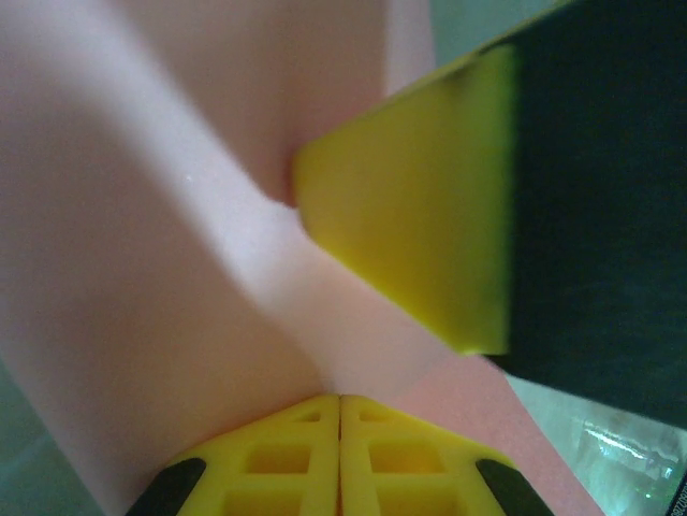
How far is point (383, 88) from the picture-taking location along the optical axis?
3.59 inches

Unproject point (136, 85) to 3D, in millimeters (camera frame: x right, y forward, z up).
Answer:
(-30, 63, 26)

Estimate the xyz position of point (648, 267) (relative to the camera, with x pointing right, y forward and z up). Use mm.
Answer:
(30, 40, -1)

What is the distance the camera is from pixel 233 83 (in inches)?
2.81

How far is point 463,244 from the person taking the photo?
4.5cm

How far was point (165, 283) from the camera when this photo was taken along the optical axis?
0.07m

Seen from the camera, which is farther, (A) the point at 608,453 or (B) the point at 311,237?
(A) the point at 608,453

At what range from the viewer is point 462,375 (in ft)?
0.41

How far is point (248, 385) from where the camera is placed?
81 mm

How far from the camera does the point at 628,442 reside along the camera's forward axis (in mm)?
227

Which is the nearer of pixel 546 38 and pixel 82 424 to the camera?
pixel 546 38

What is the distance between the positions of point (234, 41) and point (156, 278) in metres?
0.04

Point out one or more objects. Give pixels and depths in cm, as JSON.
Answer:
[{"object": "paper", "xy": [150, 280], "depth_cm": 6.8}]

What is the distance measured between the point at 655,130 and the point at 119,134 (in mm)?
66

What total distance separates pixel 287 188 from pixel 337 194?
2.3cm

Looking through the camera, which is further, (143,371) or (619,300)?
(143,371)

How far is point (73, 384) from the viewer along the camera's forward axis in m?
0.06
